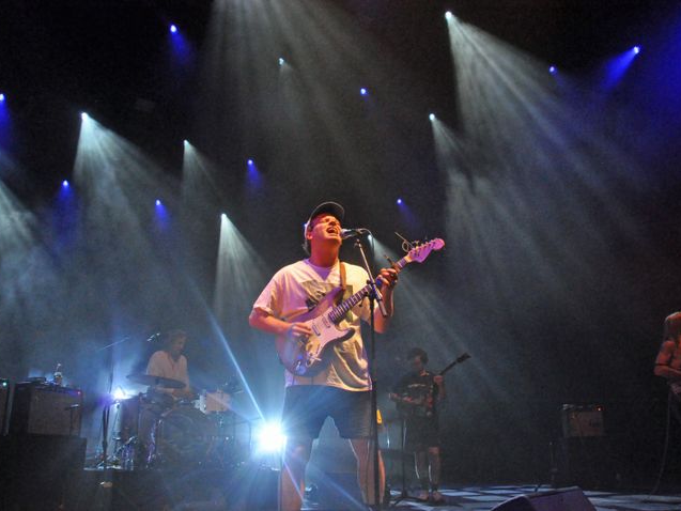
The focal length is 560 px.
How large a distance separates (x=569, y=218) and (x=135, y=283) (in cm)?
876

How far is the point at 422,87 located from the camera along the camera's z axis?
35.4ft

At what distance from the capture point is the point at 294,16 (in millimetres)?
10214

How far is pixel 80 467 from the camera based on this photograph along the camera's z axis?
19.2 ft

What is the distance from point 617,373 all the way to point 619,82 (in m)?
5.19

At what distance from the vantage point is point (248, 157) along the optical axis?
11.8m

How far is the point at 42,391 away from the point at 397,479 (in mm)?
6270

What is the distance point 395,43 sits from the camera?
10185 millimetres

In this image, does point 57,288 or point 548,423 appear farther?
point 57,288

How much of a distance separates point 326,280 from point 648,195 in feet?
27.9

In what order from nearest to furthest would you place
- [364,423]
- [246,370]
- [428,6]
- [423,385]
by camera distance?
[364,423] → [423,385] → [428,6] → [246,370]

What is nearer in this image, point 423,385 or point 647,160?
point 423,385

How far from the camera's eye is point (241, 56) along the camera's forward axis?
10.7 metres

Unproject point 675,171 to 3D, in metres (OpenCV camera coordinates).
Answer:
(5.85, -1.47, 9.62)

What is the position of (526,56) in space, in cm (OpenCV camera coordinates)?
(347, -371, 1031)

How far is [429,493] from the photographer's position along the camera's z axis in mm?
7193

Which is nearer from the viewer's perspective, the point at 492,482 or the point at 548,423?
the point at 548,423

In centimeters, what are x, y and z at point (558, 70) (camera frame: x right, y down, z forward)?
(405, -344, 1025)

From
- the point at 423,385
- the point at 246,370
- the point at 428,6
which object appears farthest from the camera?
the point at 246,370

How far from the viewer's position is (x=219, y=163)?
11.9 metres

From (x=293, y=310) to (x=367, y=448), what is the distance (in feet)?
3.05

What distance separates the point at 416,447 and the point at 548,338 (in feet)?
14.9

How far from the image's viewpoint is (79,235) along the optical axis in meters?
11.1
